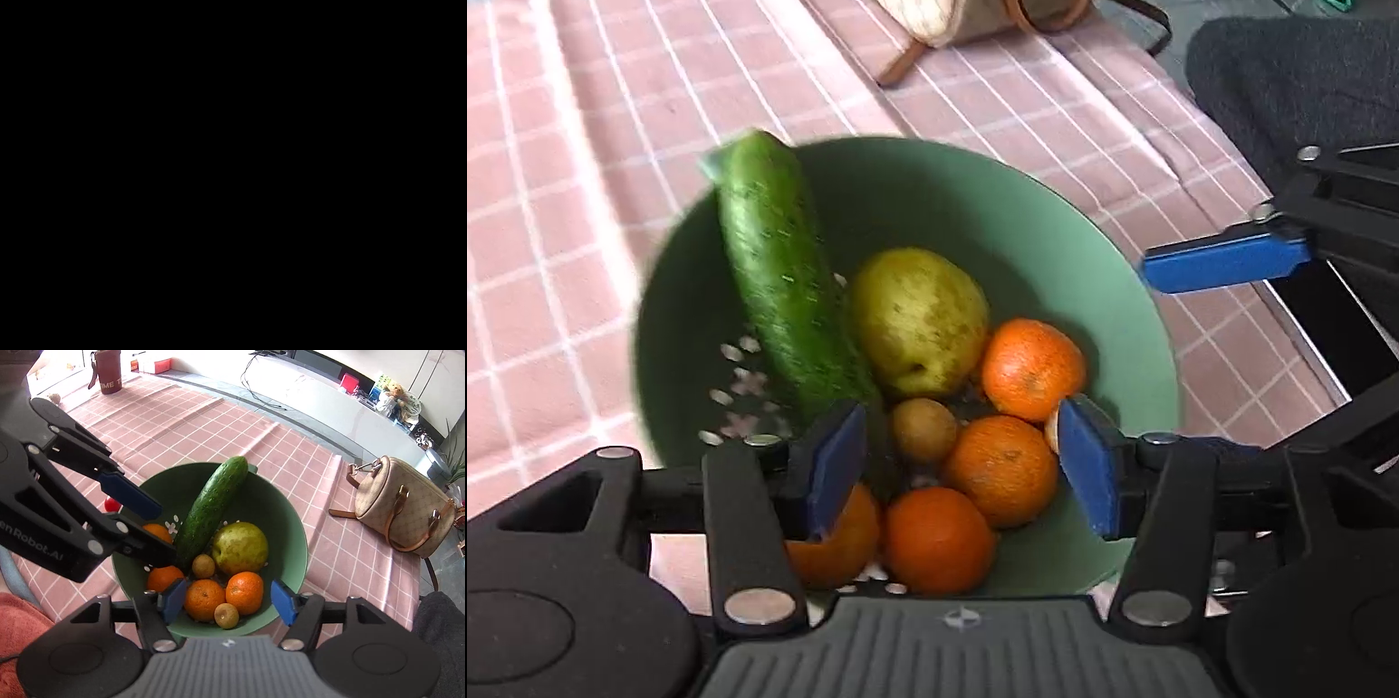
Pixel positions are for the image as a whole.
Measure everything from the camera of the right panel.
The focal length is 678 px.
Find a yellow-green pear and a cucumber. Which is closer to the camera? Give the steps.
Yellow-green pear: at (918, 321), depth ~ 25.1 cm
Cucumber: at (785, 279), depth ~ 22.1 cm
Depths: 22.1 < 25.1
Closer: cucumber
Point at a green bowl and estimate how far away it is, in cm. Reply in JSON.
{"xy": [1100, 269], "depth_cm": 27.7}
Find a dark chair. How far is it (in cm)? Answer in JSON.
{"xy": [1374, 91], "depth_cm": 39.8}
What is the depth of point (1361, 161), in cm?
18.2
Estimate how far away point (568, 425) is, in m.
0.238
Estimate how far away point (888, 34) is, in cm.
45.5
